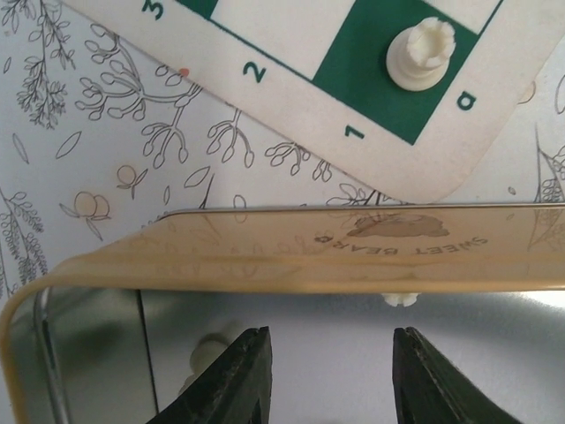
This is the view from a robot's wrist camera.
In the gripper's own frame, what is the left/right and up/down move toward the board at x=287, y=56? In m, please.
Shift 0.014 metres left and 0.065 metres up.
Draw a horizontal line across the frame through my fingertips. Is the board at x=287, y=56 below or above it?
The board at x=287, y=56 appears above the fingertips in the frame.
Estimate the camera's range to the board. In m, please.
I'd estimate 0.119 metres.
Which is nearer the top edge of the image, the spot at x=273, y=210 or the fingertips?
The spot at x=273, y=210 is nearer the top of the image than the fingertips.
